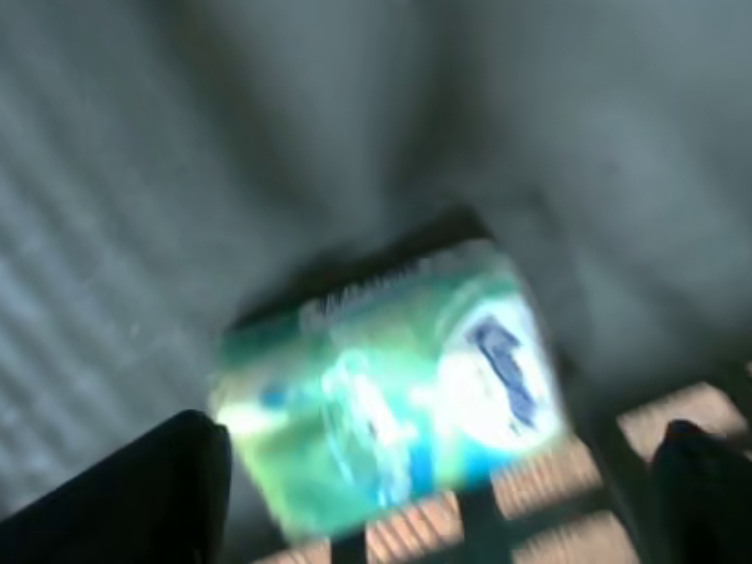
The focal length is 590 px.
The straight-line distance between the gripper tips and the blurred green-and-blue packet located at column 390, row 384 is 1.2 inches.
